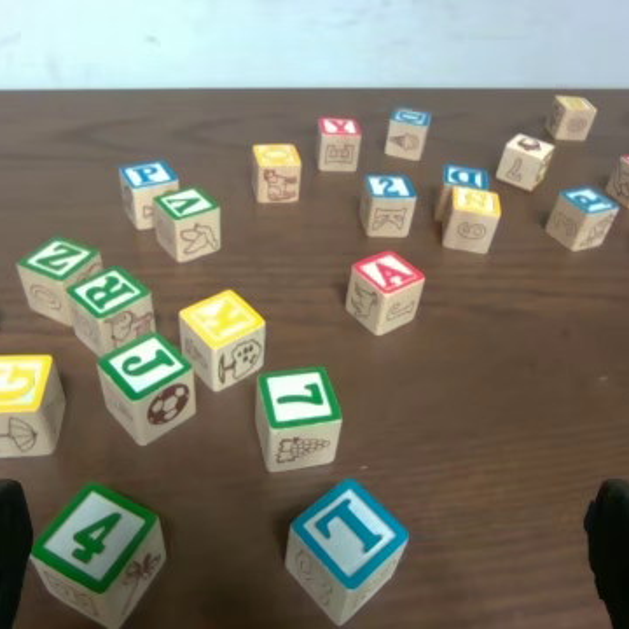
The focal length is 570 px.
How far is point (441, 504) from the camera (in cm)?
23.5
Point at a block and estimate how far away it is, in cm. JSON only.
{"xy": [348, 540], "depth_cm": 18.9}
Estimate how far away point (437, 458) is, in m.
0.251
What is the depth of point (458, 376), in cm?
29.0
